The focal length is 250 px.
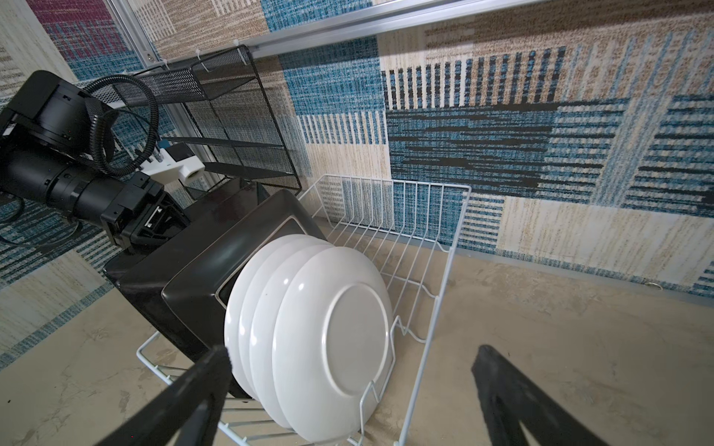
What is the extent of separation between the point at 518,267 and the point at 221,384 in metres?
0.490

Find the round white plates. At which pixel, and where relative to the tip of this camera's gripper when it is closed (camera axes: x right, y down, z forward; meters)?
(328, 328), offset (-0.024, 0.053, 0.162)

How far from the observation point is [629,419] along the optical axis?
27.1 cm

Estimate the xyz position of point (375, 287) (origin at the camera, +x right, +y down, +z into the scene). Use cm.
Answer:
(2.9, 8.3, 33.0)

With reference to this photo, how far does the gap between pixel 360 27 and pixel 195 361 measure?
0.459 meters

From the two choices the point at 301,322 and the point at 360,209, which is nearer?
the point at 301,322

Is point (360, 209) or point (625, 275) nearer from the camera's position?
point (625, 275)

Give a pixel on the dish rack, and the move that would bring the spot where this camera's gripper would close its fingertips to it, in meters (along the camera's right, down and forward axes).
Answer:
[386,181], offset (0.072, -0.128, 0.446)

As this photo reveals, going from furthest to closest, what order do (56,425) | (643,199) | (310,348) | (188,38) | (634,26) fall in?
(188,38), (56,425), (643,199), (634,26), (310,348)

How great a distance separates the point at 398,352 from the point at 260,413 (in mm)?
205

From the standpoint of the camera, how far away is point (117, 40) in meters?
0.618

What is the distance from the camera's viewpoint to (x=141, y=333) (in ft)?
1.600

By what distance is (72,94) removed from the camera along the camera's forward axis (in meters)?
0.263

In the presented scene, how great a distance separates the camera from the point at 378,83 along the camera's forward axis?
436 mm

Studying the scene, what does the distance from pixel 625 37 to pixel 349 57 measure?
352 millimetres

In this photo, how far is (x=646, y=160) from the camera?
324mm

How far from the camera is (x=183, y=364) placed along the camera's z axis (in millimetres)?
420

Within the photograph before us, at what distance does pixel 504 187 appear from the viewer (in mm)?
429

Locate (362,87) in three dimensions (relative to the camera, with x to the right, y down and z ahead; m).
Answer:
(0.017, -0.225, 0.453)
